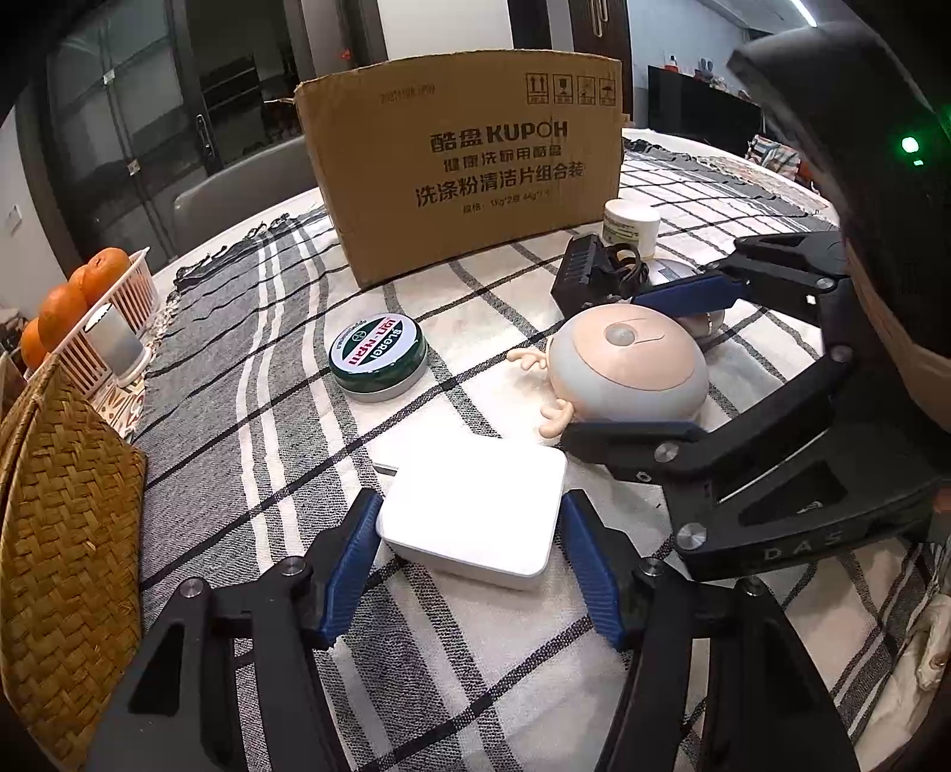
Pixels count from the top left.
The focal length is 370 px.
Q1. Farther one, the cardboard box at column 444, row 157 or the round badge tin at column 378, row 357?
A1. The cardboard box is the farther one.

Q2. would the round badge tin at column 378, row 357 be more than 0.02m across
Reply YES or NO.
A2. YES

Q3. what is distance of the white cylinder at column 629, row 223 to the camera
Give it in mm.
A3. About 197mm from the camera.

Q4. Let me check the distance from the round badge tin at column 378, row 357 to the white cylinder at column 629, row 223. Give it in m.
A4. Roughly 0.174m.

